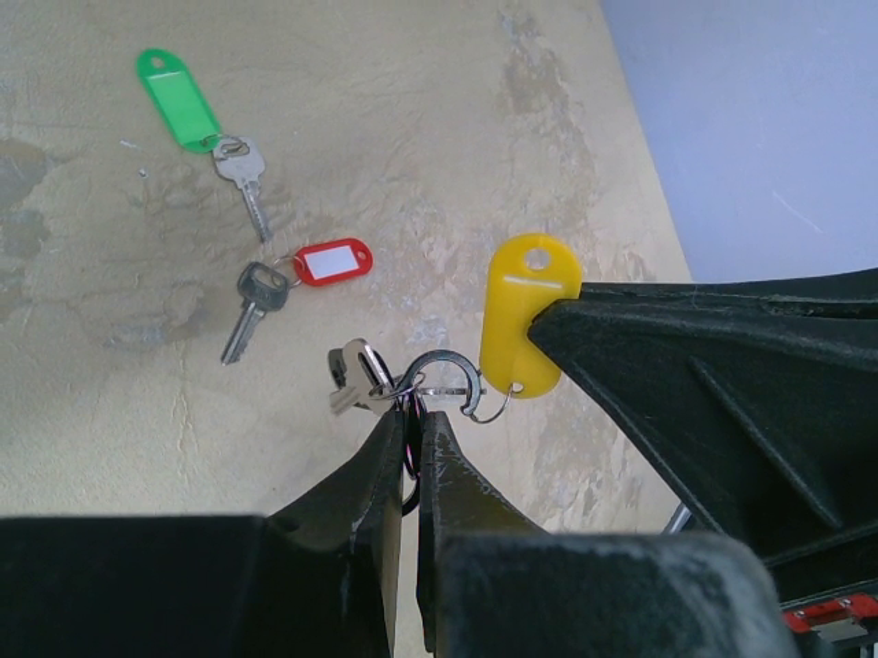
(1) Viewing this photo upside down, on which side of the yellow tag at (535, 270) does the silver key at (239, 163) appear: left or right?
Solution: right
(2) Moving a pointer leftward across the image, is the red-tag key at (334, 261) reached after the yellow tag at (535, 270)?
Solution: yes
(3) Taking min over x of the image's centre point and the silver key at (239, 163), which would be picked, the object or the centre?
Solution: the object
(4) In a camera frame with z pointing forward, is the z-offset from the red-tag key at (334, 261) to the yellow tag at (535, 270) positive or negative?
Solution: negative
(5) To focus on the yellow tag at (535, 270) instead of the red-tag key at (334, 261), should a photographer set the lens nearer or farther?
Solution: nearer
